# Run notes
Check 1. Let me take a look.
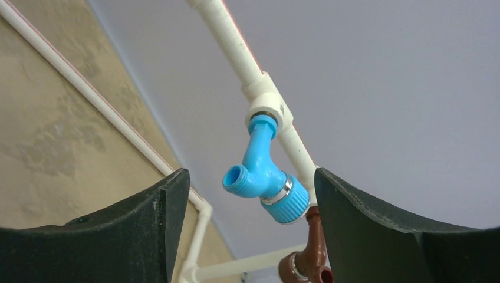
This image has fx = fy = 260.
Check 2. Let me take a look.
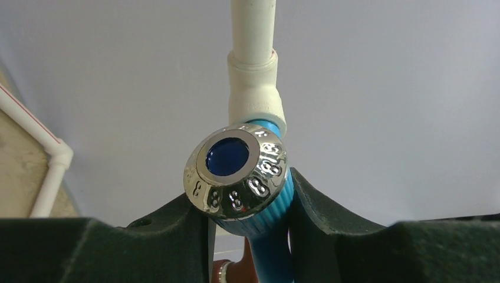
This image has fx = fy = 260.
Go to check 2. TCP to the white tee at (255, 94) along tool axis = 46 mm
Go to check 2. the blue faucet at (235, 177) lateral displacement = 5 mm to the left
